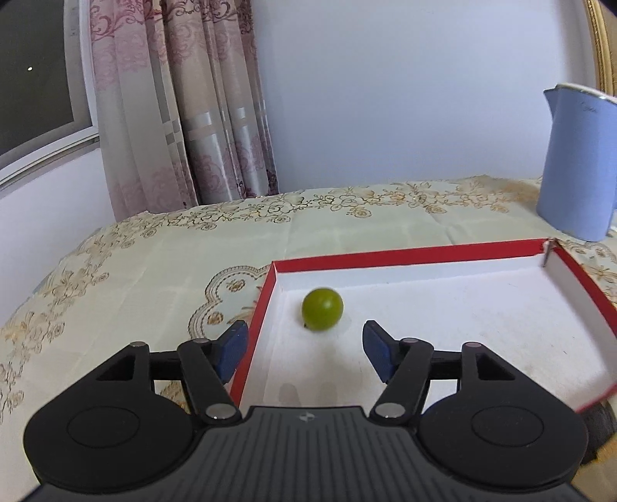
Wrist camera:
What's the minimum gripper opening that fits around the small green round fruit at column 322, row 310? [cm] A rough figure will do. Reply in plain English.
The width across the small green round fruit at column 322, row 310 works out to 3 centimetres.
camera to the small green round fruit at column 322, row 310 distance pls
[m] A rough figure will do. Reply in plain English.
The small green round fruit at column 322, row 310 lies at roughly 0.22 metres from the camera.
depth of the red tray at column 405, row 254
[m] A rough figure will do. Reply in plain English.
The distance from the camera to the red tray at column 405, row 254 is 0.27 metres.
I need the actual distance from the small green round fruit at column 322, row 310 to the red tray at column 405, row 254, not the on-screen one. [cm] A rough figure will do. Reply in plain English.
Measured in 3D, the distance from the small green round fruit at column 322, row 310 to the red tray at column 405, row 254 is 10 centimetres.
